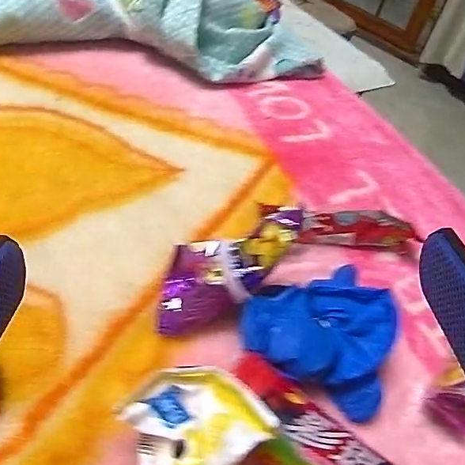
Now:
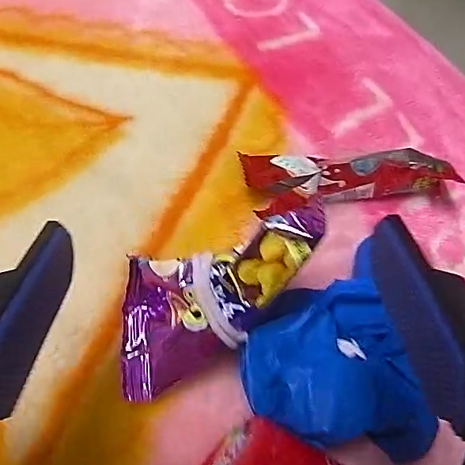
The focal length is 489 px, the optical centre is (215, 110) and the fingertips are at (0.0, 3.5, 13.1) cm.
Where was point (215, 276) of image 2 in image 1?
[233, 250]
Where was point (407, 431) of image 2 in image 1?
[355, 387]
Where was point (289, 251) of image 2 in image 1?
[281, 236]
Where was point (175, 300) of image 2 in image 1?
[204, 268]
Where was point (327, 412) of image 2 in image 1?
[296, 351]
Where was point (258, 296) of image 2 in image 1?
[258, 264]
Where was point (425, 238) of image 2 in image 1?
[391, 280]
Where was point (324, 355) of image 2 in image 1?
[299, 317]
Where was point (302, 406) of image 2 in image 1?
[280, 344]
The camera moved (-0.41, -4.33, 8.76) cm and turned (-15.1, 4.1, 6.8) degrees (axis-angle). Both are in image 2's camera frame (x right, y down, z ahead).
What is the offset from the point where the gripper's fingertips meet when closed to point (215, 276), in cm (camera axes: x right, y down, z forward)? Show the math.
Match in image 1: (233, 250)
Lens distortion: small
With the camera's turn undone = (233, 250) rotated by (15.1, -4.1, -6.8) degrees = (206, 117)
Shift in y = 117 - 276 = -159 px
Pixels from centre = 117 - 110 = 7 px
Depth = (focal length * move down - pixels from centre * move ahead) / shift = (489 * (-4.33) - 7 * 8.76) / (-159) = (-2117.37 - 61.32) / (-159) = -2178.69 / (-159) = 13.7 cm
Right of the camera ~ 0.0 cm
Down from the camera ~ 4.9 cm
From the fingertips = (right, down, depth) - fingertips = (0.0, 4.9, 13.7) - (0.0, 3.5, 13.1) = (0.0, 1.4, 0.6) cm
Between the fingers? maybe
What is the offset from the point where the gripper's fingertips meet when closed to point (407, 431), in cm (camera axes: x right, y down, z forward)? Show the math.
Match in image 1: (355, 387)
Lens distortion: too large to triangulate
Estimated depth ~ 13.0 cm
Right of the camera ~ 6.5 cm
Down from the camera ~ 10.9 cm
From the fingertips = (right, down, depth) - fingertips = (6.5, 10.9, 13.0) - (0.0, 3.5, 13.1) = (6.5, 7.4, -0.1) cm
Between the fingers? no
